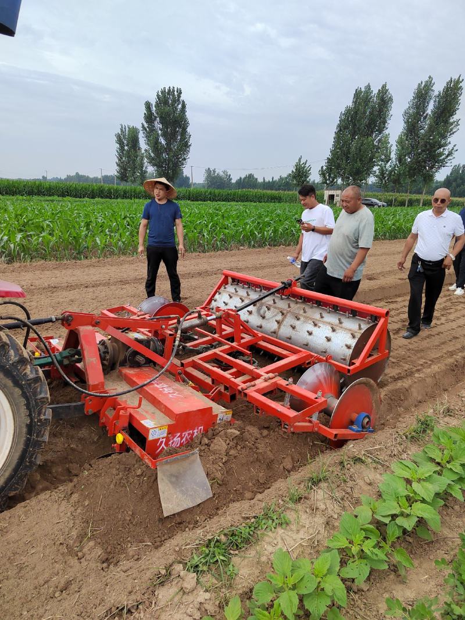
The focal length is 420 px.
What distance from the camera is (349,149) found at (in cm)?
4041

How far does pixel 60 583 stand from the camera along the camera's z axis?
2033 mm

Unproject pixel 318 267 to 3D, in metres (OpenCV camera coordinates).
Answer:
(1.13, -0.56, 5.49)

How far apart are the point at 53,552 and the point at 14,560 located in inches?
7.4

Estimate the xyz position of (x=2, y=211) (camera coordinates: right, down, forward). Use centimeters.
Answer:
(-651, -280, 1180)

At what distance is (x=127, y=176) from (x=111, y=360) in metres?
68.0

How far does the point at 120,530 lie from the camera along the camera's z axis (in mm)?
2359

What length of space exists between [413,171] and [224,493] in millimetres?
44224

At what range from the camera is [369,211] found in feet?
14.7

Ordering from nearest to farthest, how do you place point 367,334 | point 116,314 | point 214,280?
point 367,334
point 116,314
point 214,280

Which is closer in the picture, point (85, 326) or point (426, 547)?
point (426, 547)

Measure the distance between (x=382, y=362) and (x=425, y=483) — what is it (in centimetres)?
163

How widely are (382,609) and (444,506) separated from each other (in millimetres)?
953

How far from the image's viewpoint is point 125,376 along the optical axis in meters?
3.35

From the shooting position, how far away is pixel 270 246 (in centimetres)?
1374

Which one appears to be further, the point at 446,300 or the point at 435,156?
the point at 435,156

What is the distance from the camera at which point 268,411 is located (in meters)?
2.97

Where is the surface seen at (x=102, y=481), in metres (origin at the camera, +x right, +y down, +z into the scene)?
(-0.82, 1.07, 2.61)

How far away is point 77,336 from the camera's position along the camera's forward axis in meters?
3.35

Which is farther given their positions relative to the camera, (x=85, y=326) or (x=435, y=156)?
(x=435, y=156)

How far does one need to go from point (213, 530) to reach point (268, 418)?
1475mm

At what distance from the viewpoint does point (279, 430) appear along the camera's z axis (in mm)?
3453

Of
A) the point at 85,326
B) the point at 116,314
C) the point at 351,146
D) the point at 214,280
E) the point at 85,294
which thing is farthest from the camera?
the point at 351,146
